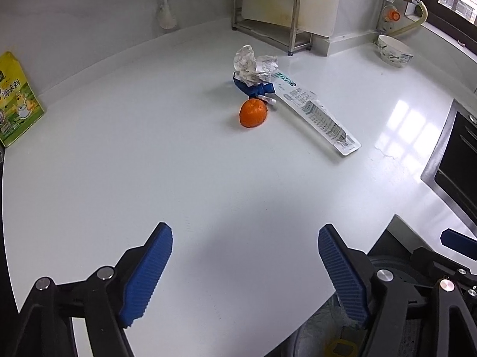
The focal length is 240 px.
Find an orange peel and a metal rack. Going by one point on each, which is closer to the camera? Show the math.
Orange peel: at (252, 113), depth ≈ 33.1 cm
Metal rack: at (268, 14), depth ≈ 48.2 cm
Depths: 33.1 < 48.2
Answer: orange peel
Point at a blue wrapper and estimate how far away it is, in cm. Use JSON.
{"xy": [253, 89], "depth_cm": 37.5}
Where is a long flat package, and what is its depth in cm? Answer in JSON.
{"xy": [317, 116], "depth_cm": 33.9}
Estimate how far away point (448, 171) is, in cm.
31.0
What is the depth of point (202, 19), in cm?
52.4
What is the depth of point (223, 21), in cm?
56.4
